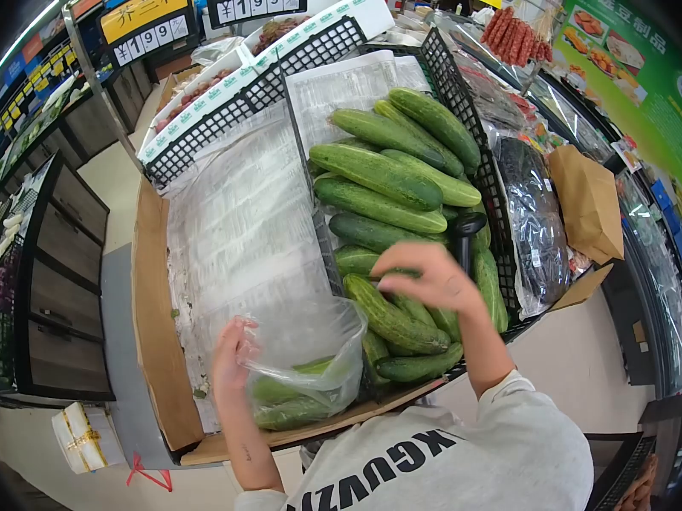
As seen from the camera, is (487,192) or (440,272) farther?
(487,192)

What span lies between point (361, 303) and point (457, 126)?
0.378 metres

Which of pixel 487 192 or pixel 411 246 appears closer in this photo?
pixel 411 246

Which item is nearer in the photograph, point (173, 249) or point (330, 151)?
point (330, 151)

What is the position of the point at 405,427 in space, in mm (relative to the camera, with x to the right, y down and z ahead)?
(85, 229, 288)

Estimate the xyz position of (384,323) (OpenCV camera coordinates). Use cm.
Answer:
(7.1, 11.0, 41.6)

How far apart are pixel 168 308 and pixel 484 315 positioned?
674 millimetres

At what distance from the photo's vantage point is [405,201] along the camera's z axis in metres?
0.387

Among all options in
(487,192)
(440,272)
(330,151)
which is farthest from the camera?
(487,192)

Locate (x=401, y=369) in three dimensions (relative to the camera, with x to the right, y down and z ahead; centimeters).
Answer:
(10.6, 20.3, 42.6)

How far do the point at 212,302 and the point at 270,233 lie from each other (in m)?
0.213

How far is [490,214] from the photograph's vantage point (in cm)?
51.5

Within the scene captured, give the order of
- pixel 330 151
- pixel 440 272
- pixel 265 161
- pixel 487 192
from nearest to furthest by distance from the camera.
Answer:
pixel 440 272 < pixel 330 151 < pixel 487 192 < pixel 265 161

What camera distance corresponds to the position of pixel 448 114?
424mm

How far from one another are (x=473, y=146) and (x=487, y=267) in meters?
0.239

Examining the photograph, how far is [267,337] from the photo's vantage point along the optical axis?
17.61 inches

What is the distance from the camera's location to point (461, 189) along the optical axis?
1.474 ft

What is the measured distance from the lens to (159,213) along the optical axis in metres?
0.652

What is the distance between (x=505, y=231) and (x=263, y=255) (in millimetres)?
507

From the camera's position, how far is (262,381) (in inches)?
16.19

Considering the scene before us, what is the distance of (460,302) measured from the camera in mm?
266

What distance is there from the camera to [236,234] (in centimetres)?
56.1

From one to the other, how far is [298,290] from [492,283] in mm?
377
